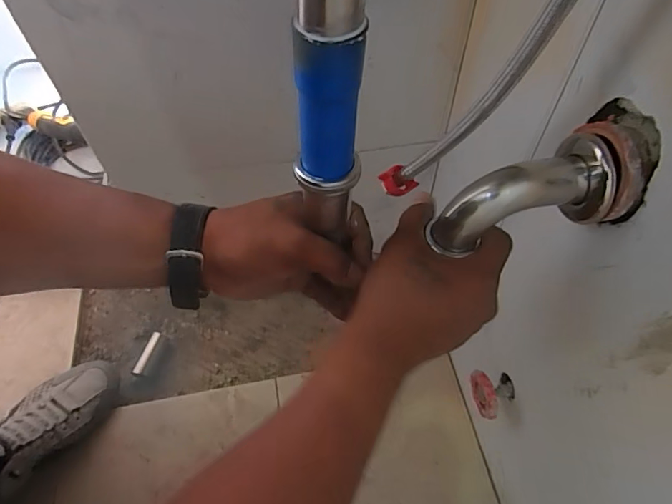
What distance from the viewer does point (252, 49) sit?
1.405 feet

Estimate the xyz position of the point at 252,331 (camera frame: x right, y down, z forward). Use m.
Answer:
(-0.134, 0.129, 0.742)

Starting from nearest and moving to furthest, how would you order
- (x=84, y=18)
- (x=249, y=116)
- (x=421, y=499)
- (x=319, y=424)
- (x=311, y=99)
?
(x=311, y=99), (x=319, y=424), (x=84, y=18), (x=249, y=116), (x=421, y=499)

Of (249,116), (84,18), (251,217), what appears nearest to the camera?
(251,217)

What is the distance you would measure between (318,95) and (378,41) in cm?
25.1

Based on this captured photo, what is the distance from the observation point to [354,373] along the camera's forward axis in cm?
28.7

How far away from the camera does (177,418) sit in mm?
650

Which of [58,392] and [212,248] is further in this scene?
[58,392]

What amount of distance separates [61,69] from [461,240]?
38.4 centimetres

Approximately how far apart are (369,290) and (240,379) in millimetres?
464

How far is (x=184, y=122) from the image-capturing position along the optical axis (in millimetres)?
496

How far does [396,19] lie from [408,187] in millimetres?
158

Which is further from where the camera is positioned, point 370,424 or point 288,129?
point 288,129

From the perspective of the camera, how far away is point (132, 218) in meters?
0.298

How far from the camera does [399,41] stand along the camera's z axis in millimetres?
450

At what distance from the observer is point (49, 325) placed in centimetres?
73.2

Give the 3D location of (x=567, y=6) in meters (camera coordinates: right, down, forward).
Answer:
(0.122, -0.130, 0.242)

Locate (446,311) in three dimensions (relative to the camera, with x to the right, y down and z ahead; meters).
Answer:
(0.070, 0.038, 0.290)

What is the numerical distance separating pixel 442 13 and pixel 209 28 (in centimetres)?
21.3

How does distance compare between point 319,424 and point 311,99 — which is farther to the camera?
point 319,424

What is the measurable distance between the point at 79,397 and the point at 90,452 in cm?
8.0

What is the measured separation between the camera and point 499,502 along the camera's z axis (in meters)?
0.575

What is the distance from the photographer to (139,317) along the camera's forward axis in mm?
765
